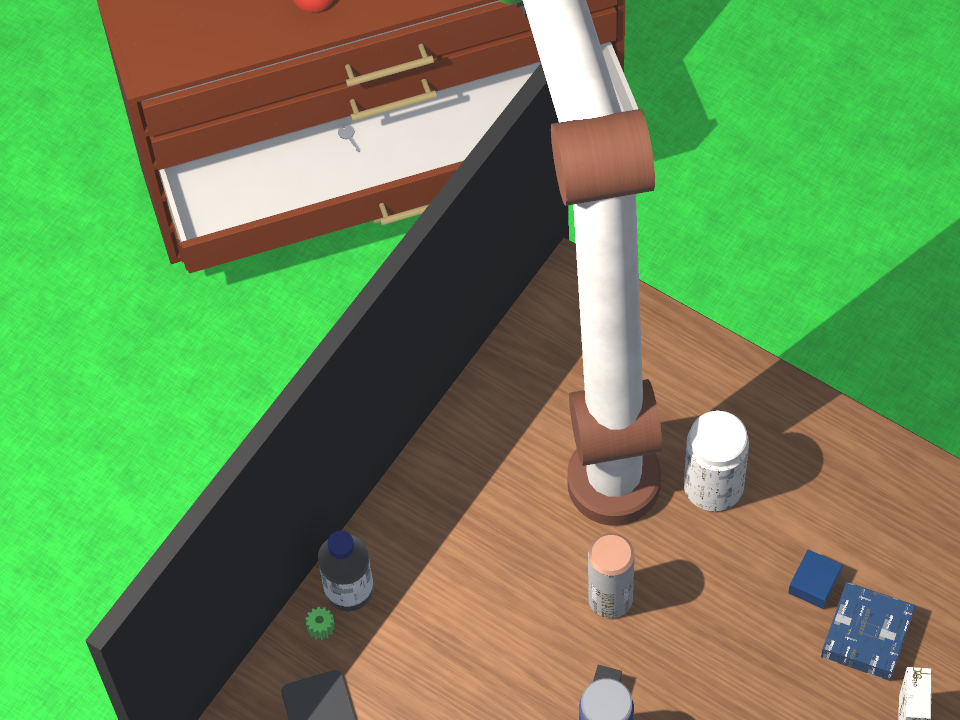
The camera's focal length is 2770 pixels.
(1) Where along the depth axis is the spot at pixel (488, 425), counting from the camera?
Solution: Approx. 3.4 meters
(2) Depth to the can located at (610, 575), please.
Solution: Approx. 3.2 meters
(3) Depth estimate for the bottle located at (345, 571), please.
Solution: Approx. 3.2 meters
